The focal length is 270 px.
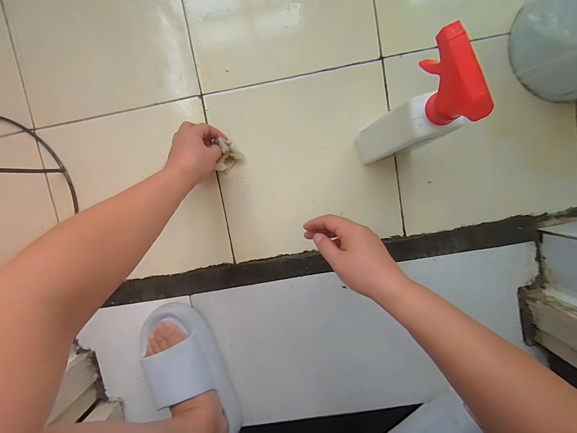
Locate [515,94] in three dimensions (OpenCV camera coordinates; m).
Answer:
(0.372, -0.200, 0.437)

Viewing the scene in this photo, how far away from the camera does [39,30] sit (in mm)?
451

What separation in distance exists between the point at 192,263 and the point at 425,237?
40.9cm

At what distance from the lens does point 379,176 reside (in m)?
0.454

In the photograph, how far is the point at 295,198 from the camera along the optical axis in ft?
1.512

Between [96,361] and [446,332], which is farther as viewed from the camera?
[96,361]

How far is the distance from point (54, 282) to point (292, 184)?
13.29 inches

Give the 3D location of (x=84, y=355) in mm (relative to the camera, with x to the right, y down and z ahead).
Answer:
(-371, 253, 487)

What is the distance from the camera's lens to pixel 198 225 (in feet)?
1.540

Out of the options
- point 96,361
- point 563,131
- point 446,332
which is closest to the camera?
point 446,332

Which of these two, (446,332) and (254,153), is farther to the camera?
(254,153)

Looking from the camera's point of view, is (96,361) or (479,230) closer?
(479,230)

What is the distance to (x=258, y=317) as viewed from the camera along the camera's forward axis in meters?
0.478

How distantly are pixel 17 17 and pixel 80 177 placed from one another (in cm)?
28.0

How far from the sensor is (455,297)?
454 millimetres

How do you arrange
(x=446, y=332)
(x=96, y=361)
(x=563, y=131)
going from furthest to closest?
(x=96, y=361) → (x=563, y=131) → (x=446, y=332)

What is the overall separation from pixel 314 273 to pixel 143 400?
0.405 meters

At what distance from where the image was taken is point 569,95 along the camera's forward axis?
408mm

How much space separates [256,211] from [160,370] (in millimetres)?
299

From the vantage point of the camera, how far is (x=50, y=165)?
1.532 ft

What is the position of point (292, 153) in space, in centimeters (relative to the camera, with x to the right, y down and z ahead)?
(0.7, -10.6, 45.2)

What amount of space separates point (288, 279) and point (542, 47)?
1.657ft

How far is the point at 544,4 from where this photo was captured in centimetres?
30.3
